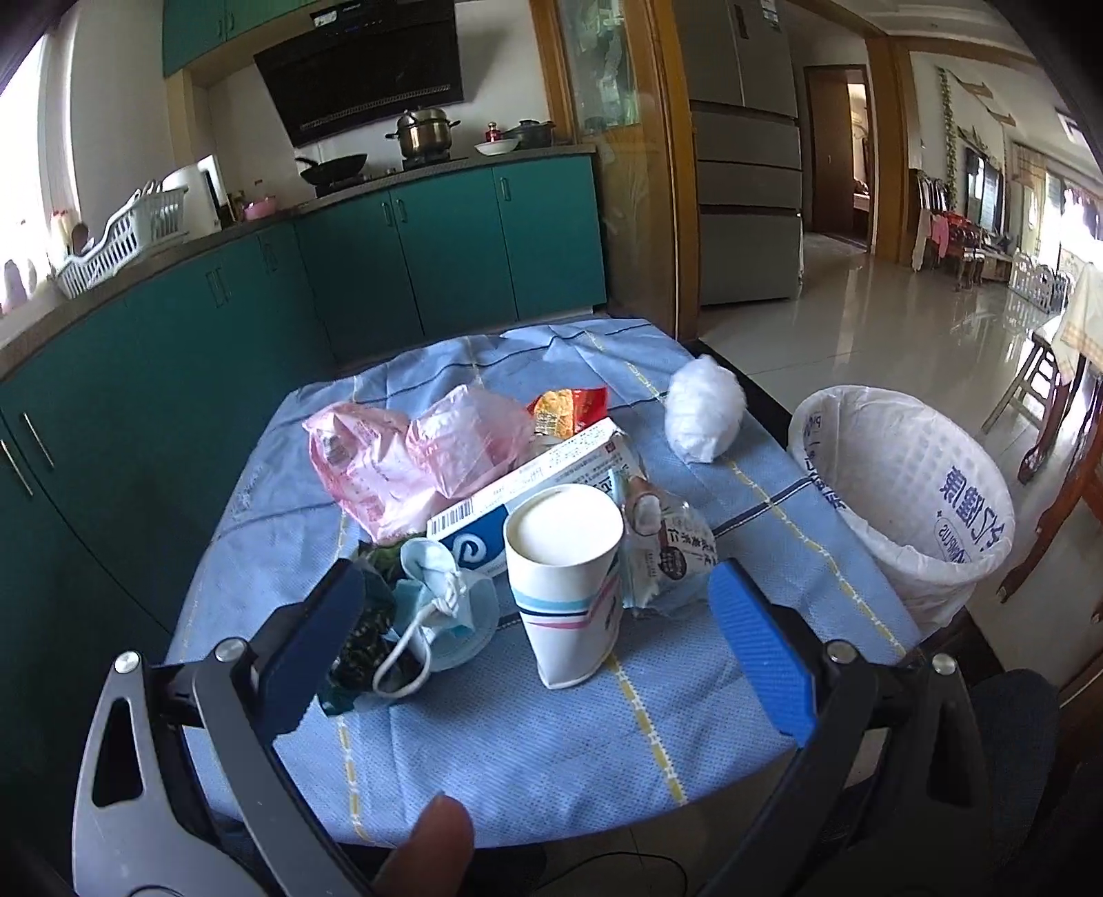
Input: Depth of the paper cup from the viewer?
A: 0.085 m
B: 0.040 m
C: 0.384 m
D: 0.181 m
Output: D
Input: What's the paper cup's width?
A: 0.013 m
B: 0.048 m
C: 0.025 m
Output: B
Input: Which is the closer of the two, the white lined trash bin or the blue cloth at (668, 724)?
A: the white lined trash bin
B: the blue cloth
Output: B
